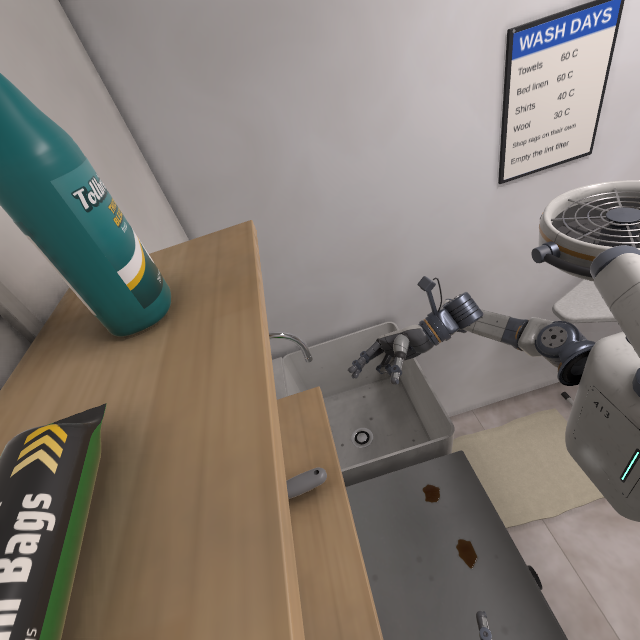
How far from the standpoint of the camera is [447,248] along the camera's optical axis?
53.48 inches

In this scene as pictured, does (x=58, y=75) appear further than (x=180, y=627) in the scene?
Yes

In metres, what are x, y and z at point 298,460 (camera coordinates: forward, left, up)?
(0.638, 0.038, -0.247)

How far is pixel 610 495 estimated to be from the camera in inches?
27.41

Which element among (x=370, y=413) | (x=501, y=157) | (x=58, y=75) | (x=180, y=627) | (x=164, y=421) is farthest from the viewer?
(x=370, y=413)

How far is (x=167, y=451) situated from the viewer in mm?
245

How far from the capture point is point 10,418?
0.315 m

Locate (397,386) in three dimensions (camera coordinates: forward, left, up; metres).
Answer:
(1.621, -0.347, -0.297)

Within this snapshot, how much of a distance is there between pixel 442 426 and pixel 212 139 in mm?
1109

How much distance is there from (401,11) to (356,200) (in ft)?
1.567

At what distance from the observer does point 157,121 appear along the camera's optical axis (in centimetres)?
95.0

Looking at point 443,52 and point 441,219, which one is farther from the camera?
point 441,219

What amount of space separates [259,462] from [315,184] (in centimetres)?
103.6

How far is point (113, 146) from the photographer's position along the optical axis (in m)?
0.822

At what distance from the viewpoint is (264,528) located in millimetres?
191

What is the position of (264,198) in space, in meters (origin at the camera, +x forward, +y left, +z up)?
(1.122, 0.172, 0.376)

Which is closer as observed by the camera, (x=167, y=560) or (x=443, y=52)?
(x=167, y=560)

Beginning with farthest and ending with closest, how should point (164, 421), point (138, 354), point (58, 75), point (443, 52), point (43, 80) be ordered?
1. point (443, 52)
2. point (58, 75)
3. point (43, 80)
4. point (138, 354)
5. point (164, 421)

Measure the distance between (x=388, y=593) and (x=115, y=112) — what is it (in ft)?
4.335

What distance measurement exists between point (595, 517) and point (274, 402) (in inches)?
75.23

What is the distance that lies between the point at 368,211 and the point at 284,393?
71.3 cm

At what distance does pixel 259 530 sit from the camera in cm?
19.1

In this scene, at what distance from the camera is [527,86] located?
1055mm
